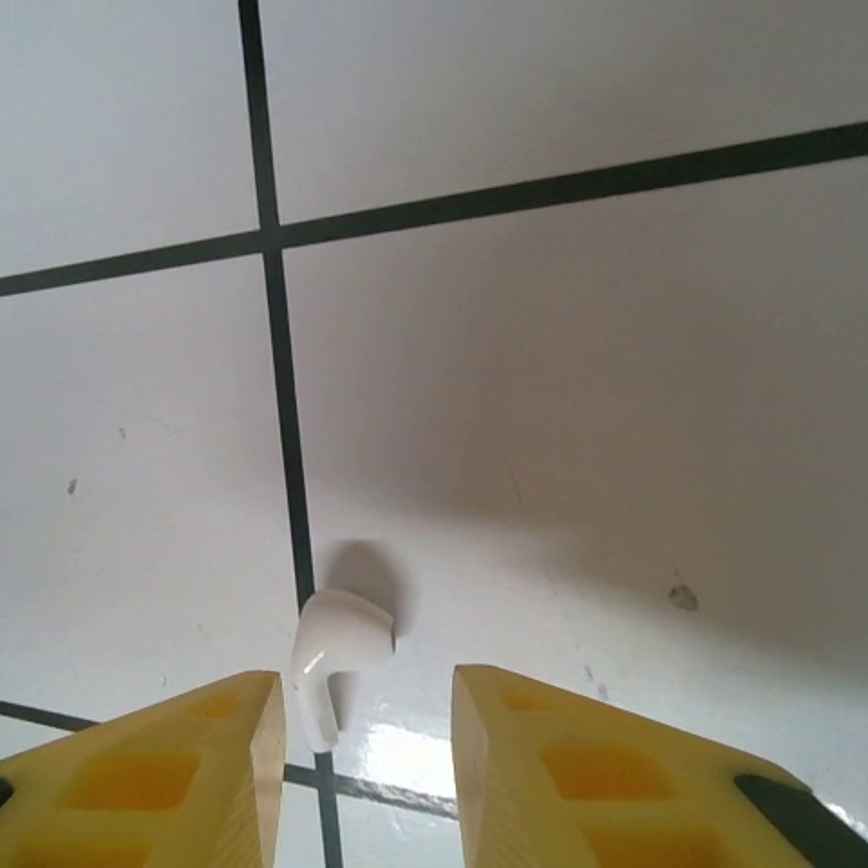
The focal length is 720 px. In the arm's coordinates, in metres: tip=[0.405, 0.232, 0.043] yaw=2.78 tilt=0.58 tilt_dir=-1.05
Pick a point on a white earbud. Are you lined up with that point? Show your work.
White earbud: pixel (342, 632)
Where the gripper would land: (444, 630)
Gap right in the image ≈ -0.016 m
Gap up in the image ≈ -0.001 m
Image right, in the arm's axes = (cos(yaw), sin(yaw)) = (cos(2.78), sin(2.78)) = (-0.935, 0.354)
Image up, in the arm's axes = (-sin(yaw), cos(yaw)) = (-0.354, -0.935)
Move = gap right · image right + gap up · image up = -0.016 · (-0.935, 0.354) + (-0.001) · (-0.354, -0.935) = (0.015, -0.005) m
Goal = tip + move = (0.405, 0.232) + (0.015, -0.005) = (0.420, 0.227) m
Distance to move = √(0.015² + (-0.005)²) = 0.016 m
Lined up (within 0.02 m)? 0.016 < 0.02, so yes
